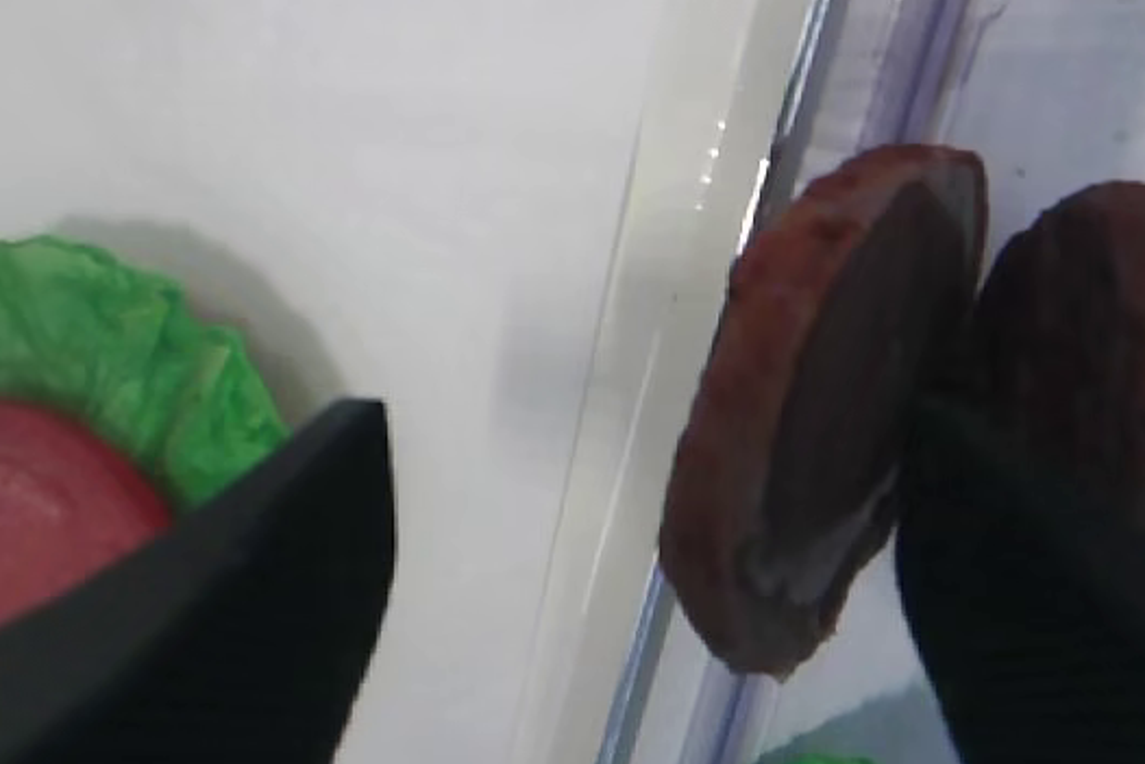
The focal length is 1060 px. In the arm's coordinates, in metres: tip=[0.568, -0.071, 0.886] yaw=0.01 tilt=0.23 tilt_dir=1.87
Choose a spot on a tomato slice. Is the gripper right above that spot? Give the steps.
Tomato slice: at (48, 501)
Spot straight below the gripper: (674, 298)
Gap right in the image: about -0.113 m
Gap up in the image: about -0.033 m
Image right, in the arm's axes = (cos(yaw), sin(yaw)) = (cos(0.01), sin(0.01)) = (1.000, 0.010)
Image up, in the arm's axes = (-sin(yaw), cos(yaw)) = (-0.010, 1.000)
Move = gap right * image right + gap up * image up = -0.113 * (1.000, 0.010) + (-0.033) * (-0.010, 1.000) = (-0.113, -0.034) m
Goal = tip + move = (0.568, -0.071) + (-0.113, -0.034) = (0.455, -0.105) m
Distance to move = sqrt((-0.113)^2 + (-0.034)^2) = 0.118 m
Lined up (within 0.02 m)? 0.118 >= 0.02, so no
